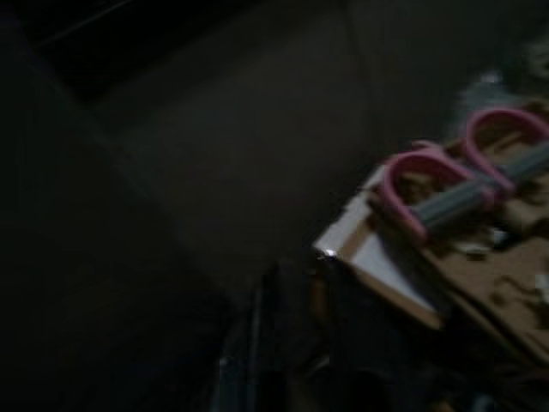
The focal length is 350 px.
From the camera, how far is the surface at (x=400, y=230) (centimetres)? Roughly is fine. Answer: 28 centimetres.
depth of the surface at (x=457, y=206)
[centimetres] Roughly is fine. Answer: 25 centimetres.
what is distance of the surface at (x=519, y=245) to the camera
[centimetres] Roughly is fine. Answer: 25 centimetres.
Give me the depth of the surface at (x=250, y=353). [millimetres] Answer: 74 millimetres.
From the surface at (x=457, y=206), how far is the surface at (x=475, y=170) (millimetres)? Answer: 32 millimetres.
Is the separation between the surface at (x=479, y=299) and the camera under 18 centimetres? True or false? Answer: False.
